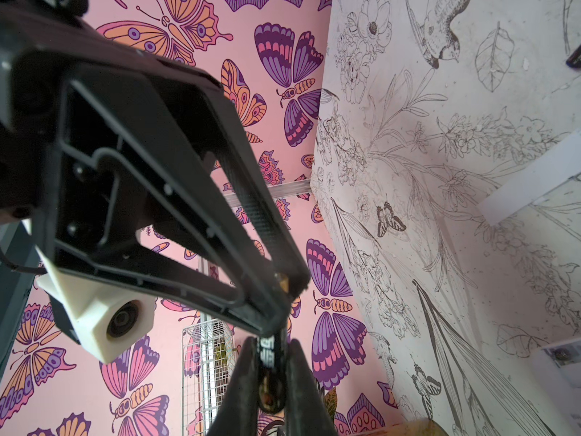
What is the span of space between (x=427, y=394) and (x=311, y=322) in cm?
30.0

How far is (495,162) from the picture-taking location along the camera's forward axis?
244 millimetres

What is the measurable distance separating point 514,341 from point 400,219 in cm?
18.9

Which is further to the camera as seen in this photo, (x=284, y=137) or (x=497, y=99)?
(x=284, y=137)

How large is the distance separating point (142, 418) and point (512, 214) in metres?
0.769

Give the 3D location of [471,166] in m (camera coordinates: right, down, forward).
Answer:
(0.186, -0.050, 0.267)

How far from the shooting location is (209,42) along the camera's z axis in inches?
19.60

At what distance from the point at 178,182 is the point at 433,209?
346 mm

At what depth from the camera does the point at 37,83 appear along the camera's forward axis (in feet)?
0.165

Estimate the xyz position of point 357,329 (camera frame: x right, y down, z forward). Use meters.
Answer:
(0.173, 0.274, 0.660)

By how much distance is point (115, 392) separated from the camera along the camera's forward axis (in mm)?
580

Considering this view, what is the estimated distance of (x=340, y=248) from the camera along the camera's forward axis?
694mm

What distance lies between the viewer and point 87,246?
7.4 centimetres

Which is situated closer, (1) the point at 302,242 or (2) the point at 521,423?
(2) the point at 521,423

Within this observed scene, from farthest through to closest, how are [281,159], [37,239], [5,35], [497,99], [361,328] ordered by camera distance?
[281,159]
[361,328]
[497,99]
[37,239]
[5,35]

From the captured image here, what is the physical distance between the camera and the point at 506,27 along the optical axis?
0.699 ft

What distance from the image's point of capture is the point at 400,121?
1.175 ft

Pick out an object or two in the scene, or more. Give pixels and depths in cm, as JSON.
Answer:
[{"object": "battery", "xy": [267, 359], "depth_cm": 7.9}]
